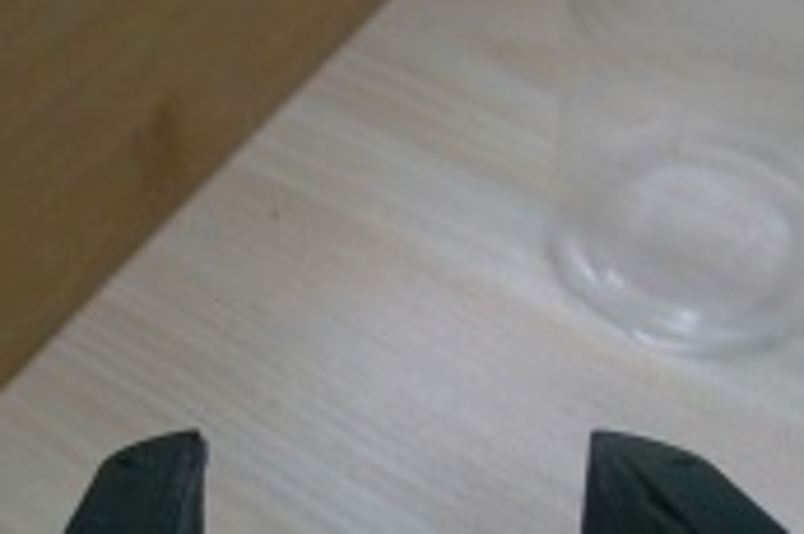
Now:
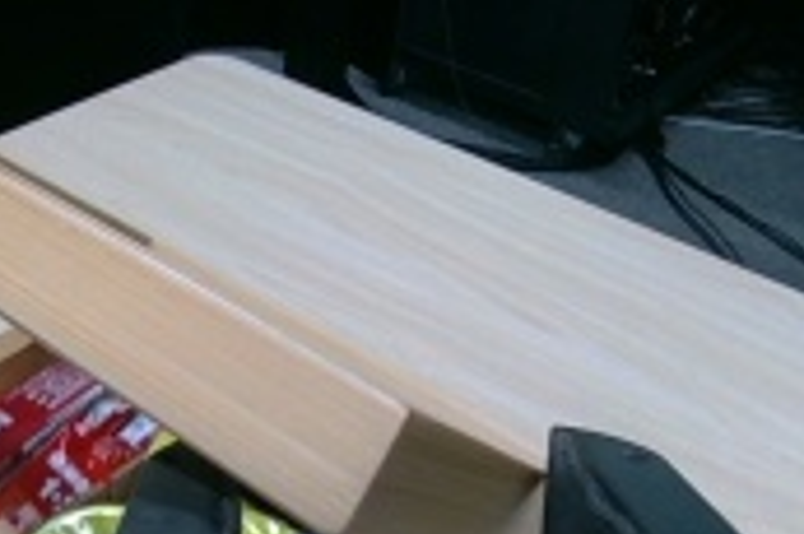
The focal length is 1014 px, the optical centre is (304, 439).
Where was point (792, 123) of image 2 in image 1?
out of view
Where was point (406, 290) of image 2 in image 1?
out of view
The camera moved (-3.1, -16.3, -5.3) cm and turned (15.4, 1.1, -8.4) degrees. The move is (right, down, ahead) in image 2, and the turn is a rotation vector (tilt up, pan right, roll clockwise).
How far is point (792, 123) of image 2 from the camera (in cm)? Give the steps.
Match in image 1: out of view, so can't triangulate
Depth by eye ≈ 199.4 cm
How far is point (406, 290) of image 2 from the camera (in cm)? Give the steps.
Match in image 1: out of view, so can't triangulate
Depth by eye ≈ 49.8 cm
